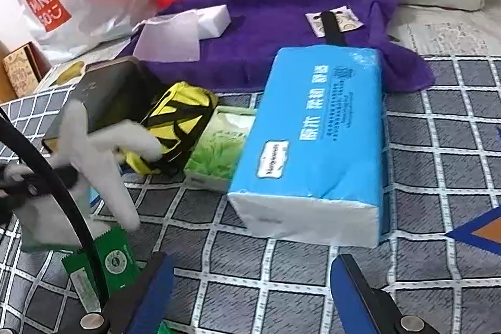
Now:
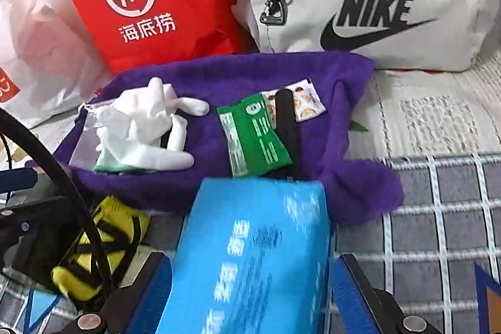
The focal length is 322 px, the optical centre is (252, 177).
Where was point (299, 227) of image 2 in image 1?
[366, 68]
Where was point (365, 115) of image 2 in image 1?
[396, 30]
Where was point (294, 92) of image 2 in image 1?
[335, 14]
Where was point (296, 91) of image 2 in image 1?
[337, 13]
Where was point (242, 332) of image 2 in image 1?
[337, 125]
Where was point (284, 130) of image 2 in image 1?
[331, 36]
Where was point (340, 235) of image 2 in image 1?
[388, 99]
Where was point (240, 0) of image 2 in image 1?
out of view
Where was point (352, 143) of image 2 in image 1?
hidden
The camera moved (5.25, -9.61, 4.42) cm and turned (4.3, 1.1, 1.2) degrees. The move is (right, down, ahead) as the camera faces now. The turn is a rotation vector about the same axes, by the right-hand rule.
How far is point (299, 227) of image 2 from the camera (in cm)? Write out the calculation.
In image 1: (366, 68)
Lens distortion: too large to triangulate
Depth by eye ~ 18.4 cm
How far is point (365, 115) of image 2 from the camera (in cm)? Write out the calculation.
In image 1: (396, 30)
Lens distortion: too large to triangulate
Depth by eye ~ 31.6 cm
